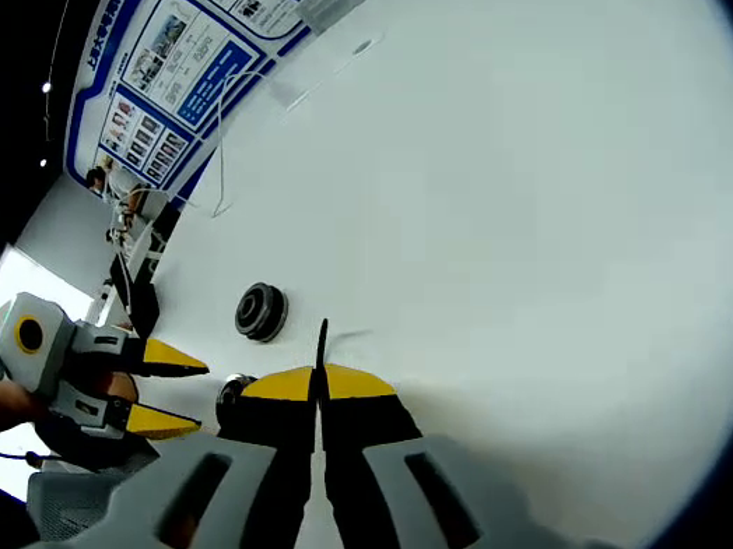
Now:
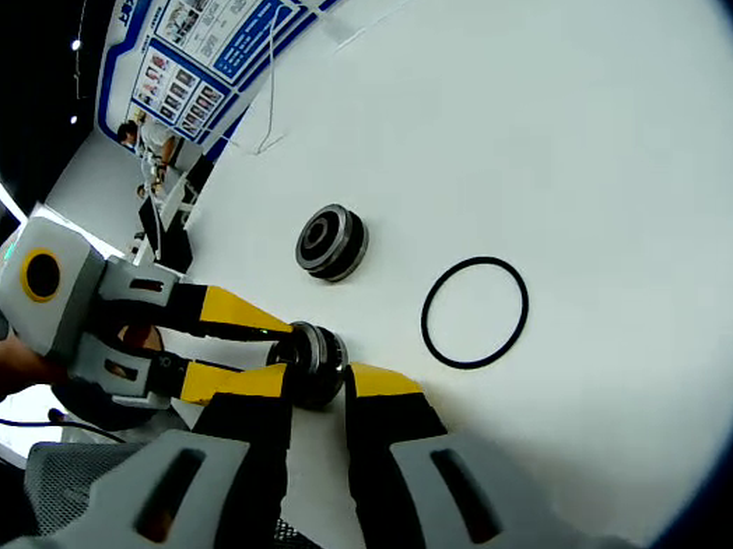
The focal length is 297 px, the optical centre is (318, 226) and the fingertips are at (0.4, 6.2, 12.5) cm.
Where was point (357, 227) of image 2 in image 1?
[277, 300]
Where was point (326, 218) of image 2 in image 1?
[254, 294]
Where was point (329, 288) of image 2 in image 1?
[261, 346]
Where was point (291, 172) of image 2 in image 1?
[239, 242]
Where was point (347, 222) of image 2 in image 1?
[269, 298]
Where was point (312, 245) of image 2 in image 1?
[245, 315]
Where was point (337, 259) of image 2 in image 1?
[263, 326]
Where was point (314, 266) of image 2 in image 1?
[247, 331]
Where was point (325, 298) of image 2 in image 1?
[259, 353]
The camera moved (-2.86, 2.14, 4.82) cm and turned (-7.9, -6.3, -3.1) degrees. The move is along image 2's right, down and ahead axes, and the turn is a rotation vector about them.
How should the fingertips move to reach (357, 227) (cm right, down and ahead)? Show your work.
Match in image 1: (277, 300)
Lens distortion: small
Without the rotation = (277, 300) rotated by (7.9, 6.3, 3.1) degrees = (308, 256)
Shift in x = 308 - 357 = -49 px
Pixels from centre = 308 - 318 = -10 px
Depth = (focal length * move right - pixels from centre * move ahead) / shift = (297 * (-2.86) - (-10) * 4.82) / (-49) = (-849.42 - (-48.2)) / (-49) = -801.22 / (-49) = 16.4 cm
Right of the camera = (x - centre x) * depth / focal length = (357 - 318) * 16.4 / 297 = 2.2 cm
Down from the camera = (y - centre y) * depth / focal length = (227 - 226) * 16.4 / 297 = 0.1 cm
From the fingertips = (right, down, depth) - fingertips = (2.2, 0.1, 16.4) - (0.4, 6.2, 12.5) = (1.8, -6.1, 3.9) cm
If I closed now, would that point be between the fingertips? no
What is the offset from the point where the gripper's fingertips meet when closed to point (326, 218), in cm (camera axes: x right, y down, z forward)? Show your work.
Match in image 1: (254, 294)
Lens distortion: small
Without the rotation = (254, 294) rotated by (7.9, 6.3, 3.1) degrees = (286, 249)
Shift in x = 286 - 326 = -40 px
Pixels from centre = 286 - 318 = -32 px
Depth = (focal length * move right - pixels from centre * move ahead) / shift = (297 * (-2.86) - (-32) * 4.82) / (-40) = (-849.42 - (-154.24)) / (-40) = -695.18 / (-40) = 17.4 cm
Right of the camera = (x - centre x) * depth / focal length = (326 - 318) * 17.4 / 297 = 0.5 cm
Down from the camera = (y - centre y) * depth / focal length = (218 - 226) * 17.4 / 297 = -0.5 cm
From the fingertips = (right, down, depth) - fingertips = (0.5, -0.5, 17.4) - (0.4, 6.2, 12.5) = (0.1, -6.7, 4.9) cm
If I closed now, would that point be between the fingertips? no
